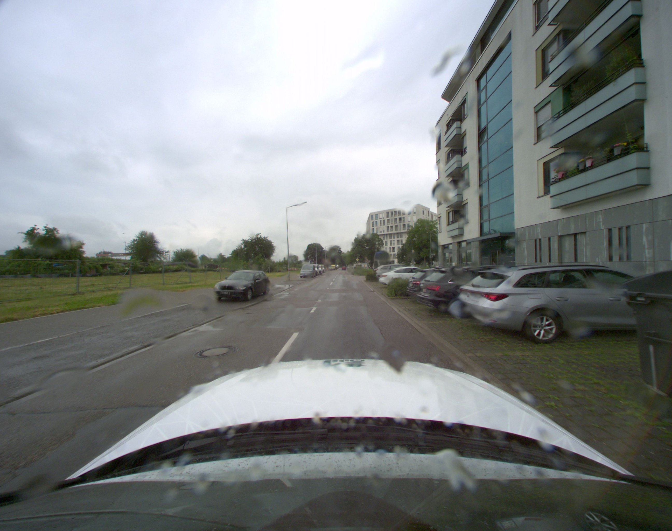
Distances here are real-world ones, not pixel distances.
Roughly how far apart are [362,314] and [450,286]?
2711 millimetres

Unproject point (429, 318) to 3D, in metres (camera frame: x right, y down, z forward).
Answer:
(2.54, 1.52, 7.18)

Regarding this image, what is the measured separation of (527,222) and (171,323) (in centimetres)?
1679

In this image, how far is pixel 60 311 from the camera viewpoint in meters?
8.49

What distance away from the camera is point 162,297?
1222 centimetres

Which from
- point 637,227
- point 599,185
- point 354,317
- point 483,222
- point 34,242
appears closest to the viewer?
point 354,317

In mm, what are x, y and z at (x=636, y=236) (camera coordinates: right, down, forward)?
(10173, -943, 8637)

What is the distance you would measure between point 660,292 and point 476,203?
18.6 metres

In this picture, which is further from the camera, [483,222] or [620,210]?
[483,222]

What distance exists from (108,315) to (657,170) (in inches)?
702

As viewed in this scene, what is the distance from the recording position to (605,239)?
968cm

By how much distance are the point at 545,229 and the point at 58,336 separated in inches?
714

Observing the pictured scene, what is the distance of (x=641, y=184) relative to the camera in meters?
8.31

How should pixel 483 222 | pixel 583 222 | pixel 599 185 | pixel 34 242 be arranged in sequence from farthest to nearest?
pixel 34 242
pixel 483 222
pixel 583 222
pixel 599 185

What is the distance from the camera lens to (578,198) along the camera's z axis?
10.3 meters

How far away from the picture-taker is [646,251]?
8.37 metres

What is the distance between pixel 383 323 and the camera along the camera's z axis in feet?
21.7

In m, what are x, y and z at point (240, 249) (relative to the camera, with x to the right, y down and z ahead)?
(-31.83, -4.43, 79.52)

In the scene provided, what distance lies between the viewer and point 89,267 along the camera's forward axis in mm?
43048

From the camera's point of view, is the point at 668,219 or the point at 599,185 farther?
the point at 599,185

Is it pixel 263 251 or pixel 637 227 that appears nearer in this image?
pixel 637 227

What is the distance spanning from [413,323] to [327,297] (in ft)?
21.2

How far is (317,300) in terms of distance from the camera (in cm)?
1143
